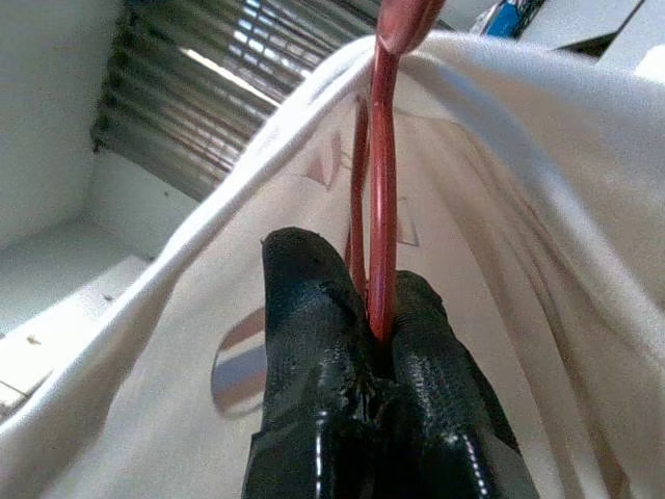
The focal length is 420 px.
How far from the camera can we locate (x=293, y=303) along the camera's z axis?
0.070 metres

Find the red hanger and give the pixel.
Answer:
(382,186)

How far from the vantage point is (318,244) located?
0.087 m

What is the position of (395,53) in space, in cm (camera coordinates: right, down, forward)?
(1.1, -3.5, 7.8)

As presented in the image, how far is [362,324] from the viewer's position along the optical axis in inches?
2.46

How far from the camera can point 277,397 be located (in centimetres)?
6.2

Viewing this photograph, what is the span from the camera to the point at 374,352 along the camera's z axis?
2.61 inches

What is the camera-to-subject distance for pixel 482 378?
0.221 feet

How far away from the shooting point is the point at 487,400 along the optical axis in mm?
64

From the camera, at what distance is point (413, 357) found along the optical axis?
6.4 centimetres
